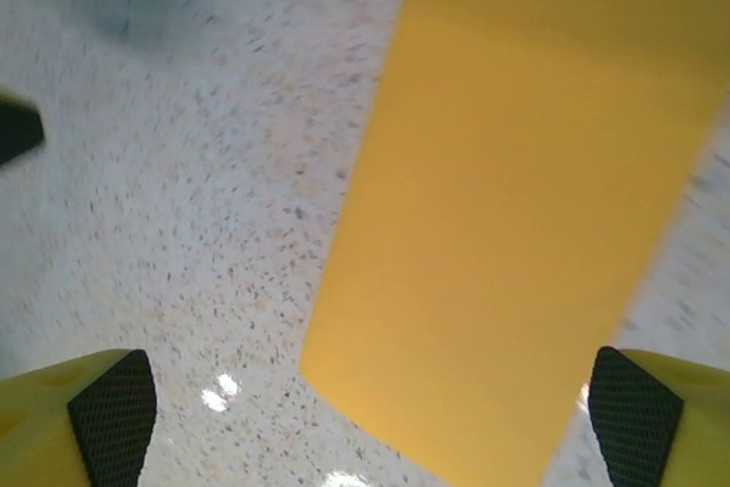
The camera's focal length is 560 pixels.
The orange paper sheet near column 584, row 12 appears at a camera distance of 6.0 inches.
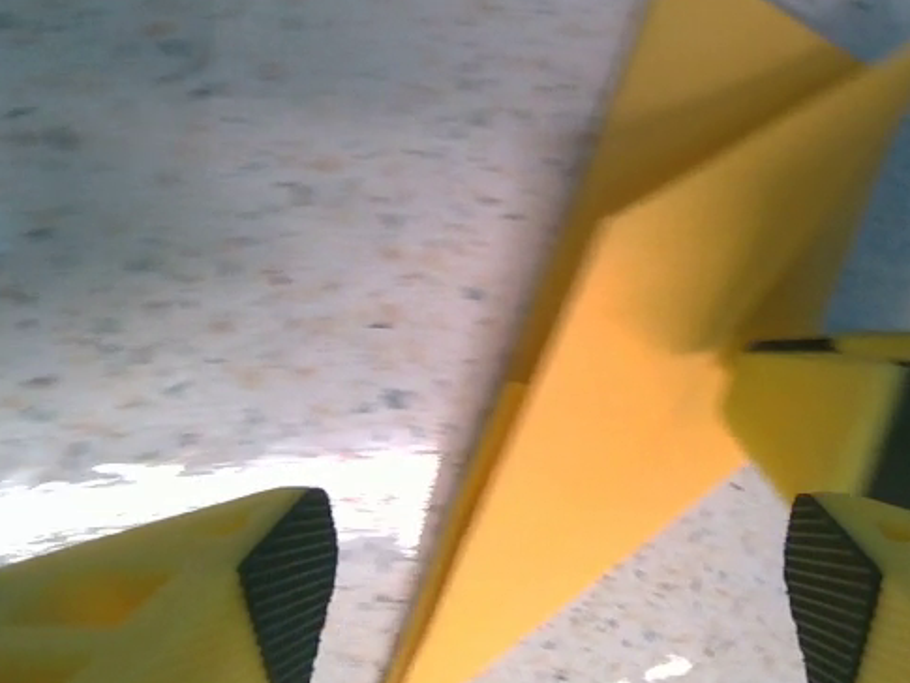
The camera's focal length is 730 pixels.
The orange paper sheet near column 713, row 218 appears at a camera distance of 6.2 inches.
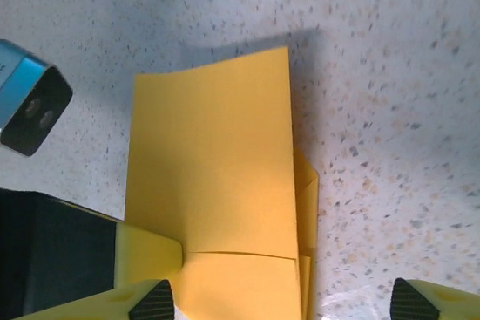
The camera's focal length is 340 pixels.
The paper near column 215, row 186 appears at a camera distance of 6.9 inches.
